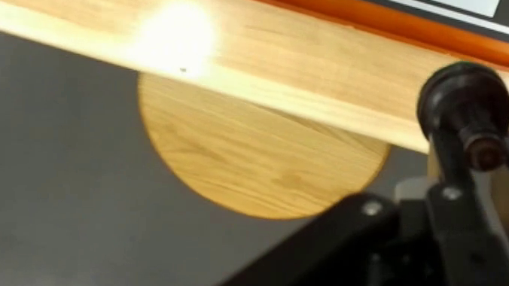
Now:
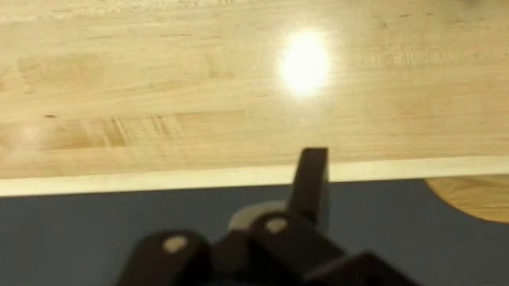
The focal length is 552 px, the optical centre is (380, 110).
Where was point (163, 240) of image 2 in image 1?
on the gripper
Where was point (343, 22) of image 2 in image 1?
out of view
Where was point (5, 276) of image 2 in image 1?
out of view
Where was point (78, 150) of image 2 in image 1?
out of view
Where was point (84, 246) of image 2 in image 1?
out of view
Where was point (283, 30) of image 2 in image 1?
out of view
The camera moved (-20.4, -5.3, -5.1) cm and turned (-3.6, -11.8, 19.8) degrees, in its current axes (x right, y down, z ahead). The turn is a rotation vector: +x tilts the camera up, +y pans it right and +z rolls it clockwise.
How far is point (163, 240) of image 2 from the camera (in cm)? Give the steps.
Match in image 1: it moves with the camera, so can't triangulate
Depth ≈ 10.4 cm
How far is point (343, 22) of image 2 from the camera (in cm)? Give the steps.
Match in image 1: out of view, so can't triangulate
Depth ≈ 35.3 cm
